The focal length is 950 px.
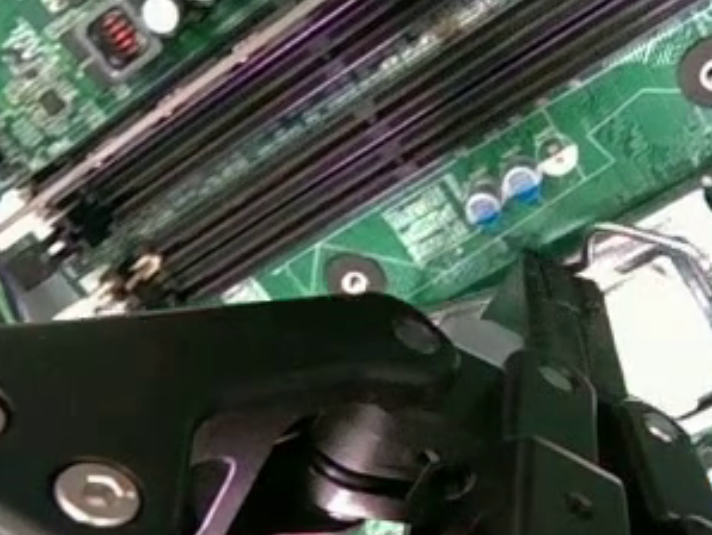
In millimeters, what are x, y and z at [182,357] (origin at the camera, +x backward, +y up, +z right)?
(-95, -9, -17)

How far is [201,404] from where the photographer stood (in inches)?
3.52

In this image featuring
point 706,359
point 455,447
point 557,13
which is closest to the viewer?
point 455,447

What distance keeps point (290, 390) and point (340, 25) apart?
0.259 ft

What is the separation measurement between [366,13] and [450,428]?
75 mm

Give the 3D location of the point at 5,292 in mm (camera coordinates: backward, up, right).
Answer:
(-196, -5, -68)

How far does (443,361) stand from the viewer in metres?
0.114

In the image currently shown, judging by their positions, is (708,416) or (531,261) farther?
(708,416)

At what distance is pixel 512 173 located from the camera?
163 millimetres

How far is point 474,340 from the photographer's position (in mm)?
134

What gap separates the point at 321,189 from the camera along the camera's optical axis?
173mm

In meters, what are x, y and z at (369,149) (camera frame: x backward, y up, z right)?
(-0.169, 0.020, 0.003)

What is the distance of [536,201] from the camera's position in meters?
0.171

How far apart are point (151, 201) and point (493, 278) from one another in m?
0.064

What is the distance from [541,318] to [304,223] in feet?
0.183

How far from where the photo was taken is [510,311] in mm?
147

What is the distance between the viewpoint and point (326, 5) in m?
0.156

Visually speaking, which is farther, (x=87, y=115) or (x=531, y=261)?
(x=87, y=115)

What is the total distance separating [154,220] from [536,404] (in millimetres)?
97

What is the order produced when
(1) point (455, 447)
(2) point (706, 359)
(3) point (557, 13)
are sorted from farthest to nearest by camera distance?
(2) point (706, 359), (3) point (557, 13), (1) point (455, 447)

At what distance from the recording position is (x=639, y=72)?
0.159 metres

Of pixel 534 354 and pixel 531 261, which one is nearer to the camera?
pixel 534 354
